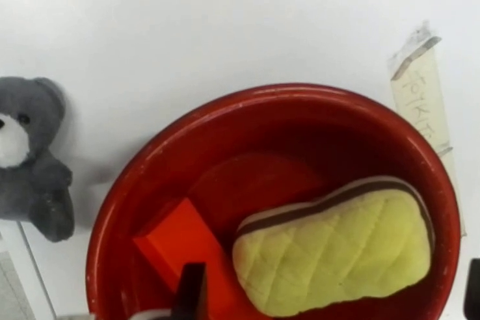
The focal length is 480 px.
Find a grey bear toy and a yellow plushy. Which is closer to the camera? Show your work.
Grey bear toy: at (10, 157), depth: about 17.5 cm
Yellow plushy: at (335, 250), depth: about 19.6 cm
Depths: 17.5 < 19.6
Answer: grey bear toy
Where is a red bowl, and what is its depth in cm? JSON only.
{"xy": [286, 99], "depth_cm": 17.6}
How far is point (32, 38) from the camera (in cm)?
19.8
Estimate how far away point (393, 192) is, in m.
0.19
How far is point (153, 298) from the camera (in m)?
0.22
